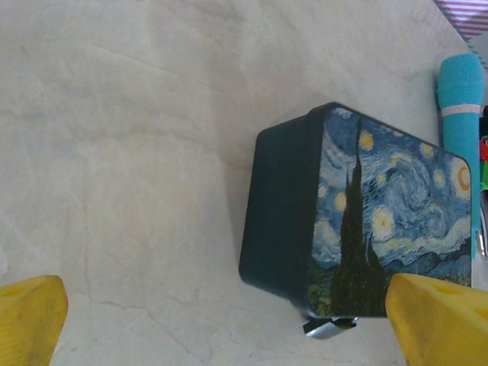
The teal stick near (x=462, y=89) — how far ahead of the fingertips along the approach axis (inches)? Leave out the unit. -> 11.5
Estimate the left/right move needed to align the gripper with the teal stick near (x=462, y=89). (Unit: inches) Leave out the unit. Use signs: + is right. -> 10.6
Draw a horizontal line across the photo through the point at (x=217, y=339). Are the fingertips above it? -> yes
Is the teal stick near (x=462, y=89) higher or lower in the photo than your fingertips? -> higher
